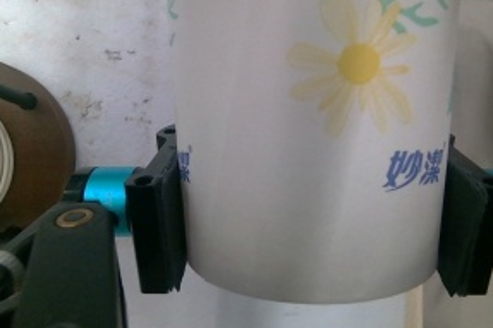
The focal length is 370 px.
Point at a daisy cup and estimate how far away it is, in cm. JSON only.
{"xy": [315, 110], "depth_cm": 5.4}
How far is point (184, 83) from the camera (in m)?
0.06
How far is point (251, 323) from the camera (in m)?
0.19
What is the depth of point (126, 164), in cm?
19.3
